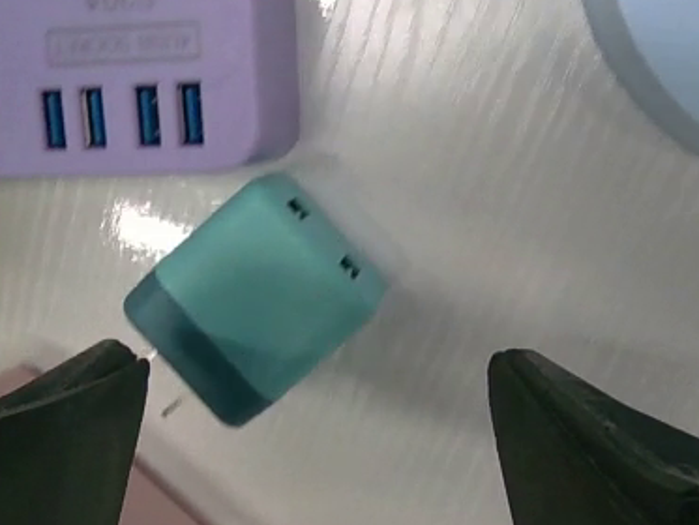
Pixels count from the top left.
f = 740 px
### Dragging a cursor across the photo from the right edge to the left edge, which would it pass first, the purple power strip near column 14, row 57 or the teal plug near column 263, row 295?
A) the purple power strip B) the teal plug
B

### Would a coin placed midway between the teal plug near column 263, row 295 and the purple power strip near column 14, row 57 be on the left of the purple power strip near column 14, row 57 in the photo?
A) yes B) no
B

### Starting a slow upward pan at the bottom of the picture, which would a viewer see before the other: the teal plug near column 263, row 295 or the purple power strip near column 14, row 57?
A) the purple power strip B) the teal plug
B

